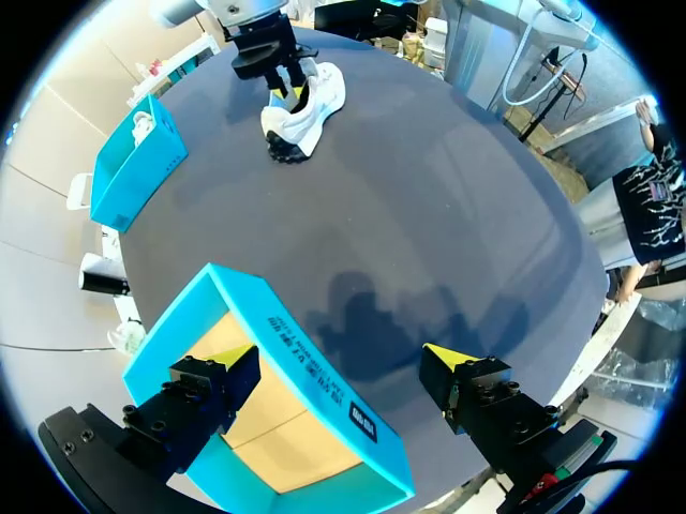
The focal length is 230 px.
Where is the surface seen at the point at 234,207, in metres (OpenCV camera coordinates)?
(-0.203, -0.104, 0.389)

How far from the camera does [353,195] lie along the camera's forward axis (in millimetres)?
370

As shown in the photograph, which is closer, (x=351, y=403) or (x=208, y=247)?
(x=351, y=403)

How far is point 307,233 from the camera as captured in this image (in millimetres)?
364

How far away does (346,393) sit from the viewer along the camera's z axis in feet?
0.91

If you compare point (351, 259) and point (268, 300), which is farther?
point (351, 259)

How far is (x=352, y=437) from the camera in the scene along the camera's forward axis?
18.4 cm

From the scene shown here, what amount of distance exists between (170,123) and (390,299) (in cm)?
75.6

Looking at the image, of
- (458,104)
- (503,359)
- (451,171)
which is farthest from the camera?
(458,104)

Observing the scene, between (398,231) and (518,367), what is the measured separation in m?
0.34

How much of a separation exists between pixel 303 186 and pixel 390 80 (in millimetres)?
375

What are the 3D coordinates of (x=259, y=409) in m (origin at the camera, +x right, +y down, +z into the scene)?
(-0.139, 0.254, 0.312)

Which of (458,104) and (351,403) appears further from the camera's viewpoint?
(458,104)

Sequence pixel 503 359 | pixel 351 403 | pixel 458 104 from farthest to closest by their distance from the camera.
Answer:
pixel 458 104, pixel 503 359, pixel 351 403

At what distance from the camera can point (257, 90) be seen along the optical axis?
460 mm

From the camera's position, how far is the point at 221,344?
338 millimetres

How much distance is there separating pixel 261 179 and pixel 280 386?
371mm

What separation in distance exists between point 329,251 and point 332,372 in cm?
18.5

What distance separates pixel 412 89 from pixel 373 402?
65.9cm

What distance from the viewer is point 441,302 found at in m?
0.33

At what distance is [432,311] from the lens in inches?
12.75

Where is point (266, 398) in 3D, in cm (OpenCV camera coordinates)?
(-12.5, 22.9, 31.5)

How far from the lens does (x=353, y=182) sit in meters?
0.38
